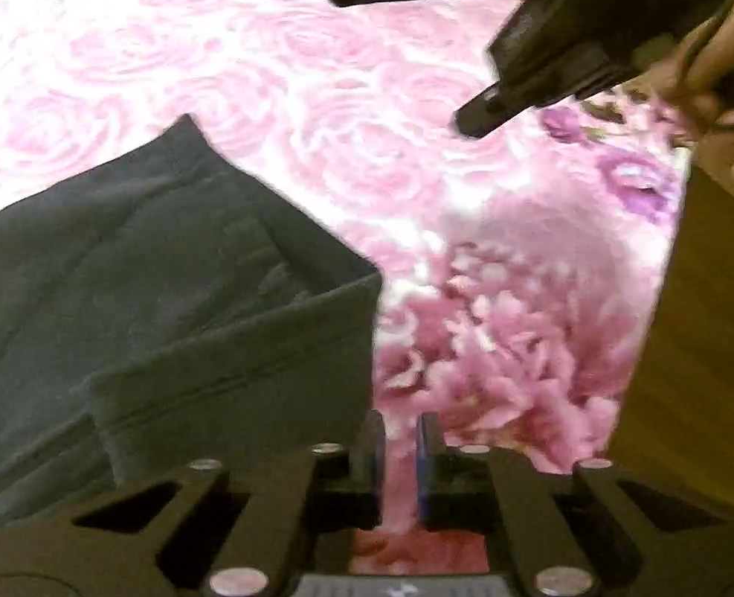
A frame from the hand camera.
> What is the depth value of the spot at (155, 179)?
about 313 mm
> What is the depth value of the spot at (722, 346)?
about 1184 mm
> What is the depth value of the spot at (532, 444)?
about 298 mm
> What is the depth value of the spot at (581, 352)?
about 338 mm
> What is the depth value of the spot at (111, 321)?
about 264 mm
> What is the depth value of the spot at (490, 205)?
about 373 mm
